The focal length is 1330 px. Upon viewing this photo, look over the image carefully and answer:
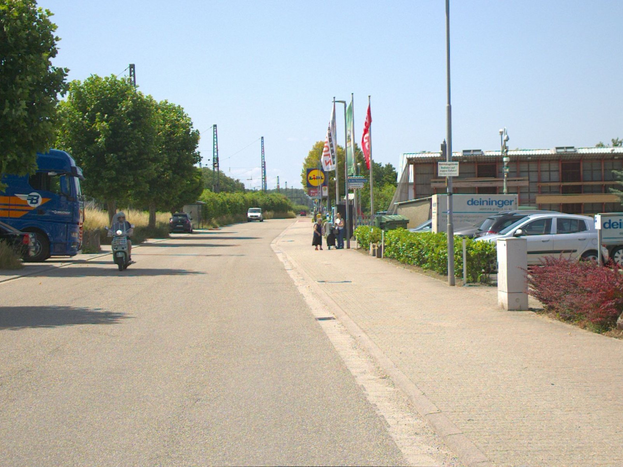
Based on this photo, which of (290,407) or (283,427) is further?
(290,407)

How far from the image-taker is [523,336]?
16.2 meters

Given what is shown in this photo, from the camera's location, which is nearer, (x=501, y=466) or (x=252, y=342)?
(x=501, y=466)

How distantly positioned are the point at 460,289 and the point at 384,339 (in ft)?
35.1

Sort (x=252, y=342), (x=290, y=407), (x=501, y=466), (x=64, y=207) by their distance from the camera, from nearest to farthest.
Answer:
1. (x=501, y=466)
2. (x=290, y=407)
3. (x=252, y=342)
4. (x=64, y=207)

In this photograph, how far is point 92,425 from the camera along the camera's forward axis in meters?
9.55

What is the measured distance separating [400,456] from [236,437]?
1301mm

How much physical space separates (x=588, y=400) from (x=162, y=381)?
3941 mm

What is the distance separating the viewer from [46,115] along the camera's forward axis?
1459 inches

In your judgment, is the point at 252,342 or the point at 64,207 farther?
the point at 64,207

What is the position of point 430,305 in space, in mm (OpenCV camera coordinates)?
(1955, 1182, 21953)

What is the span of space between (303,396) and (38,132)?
2778 centimetres

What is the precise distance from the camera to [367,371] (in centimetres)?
1309

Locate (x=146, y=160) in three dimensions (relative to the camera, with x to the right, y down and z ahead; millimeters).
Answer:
(-8853, -3924, 71631)

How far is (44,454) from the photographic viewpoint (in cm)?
840

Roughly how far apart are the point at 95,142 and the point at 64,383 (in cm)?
5992

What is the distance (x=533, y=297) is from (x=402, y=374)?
8.25 metres

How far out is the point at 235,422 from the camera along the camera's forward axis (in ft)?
32.0

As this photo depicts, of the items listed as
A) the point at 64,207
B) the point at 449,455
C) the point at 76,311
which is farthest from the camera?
the point at 64,207

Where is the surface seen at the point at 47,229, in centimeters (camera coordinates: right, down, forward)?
(-876, -13, 4431)

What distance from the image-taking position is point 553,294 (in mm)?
19717

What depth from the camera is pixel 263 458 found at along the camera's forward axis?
328 inches

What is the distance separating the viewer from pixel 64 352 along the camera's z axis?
1479cm
